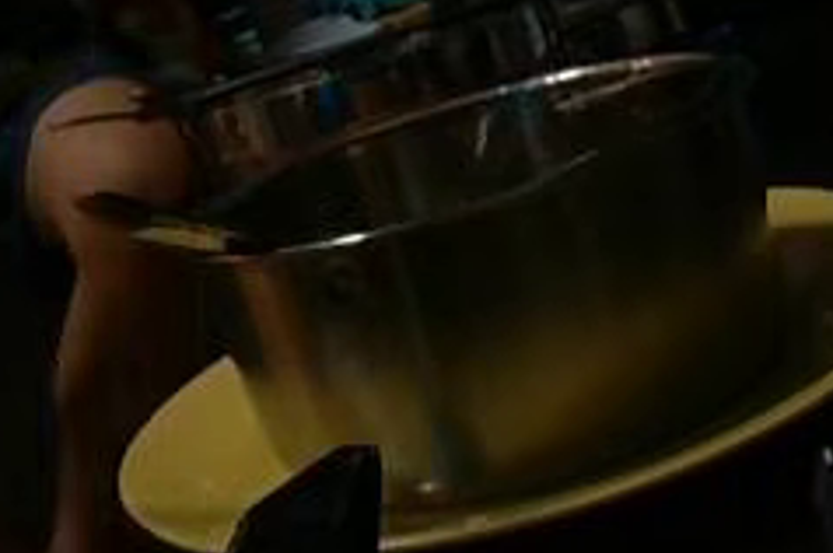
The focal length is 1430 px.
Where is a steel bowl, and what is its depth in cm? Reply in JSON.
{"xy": [488, 267], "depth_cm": 28.7}
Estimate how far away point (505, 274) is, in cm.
28.8
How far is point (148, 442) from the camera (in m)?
0.381
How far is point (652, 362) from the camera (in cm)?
30.1
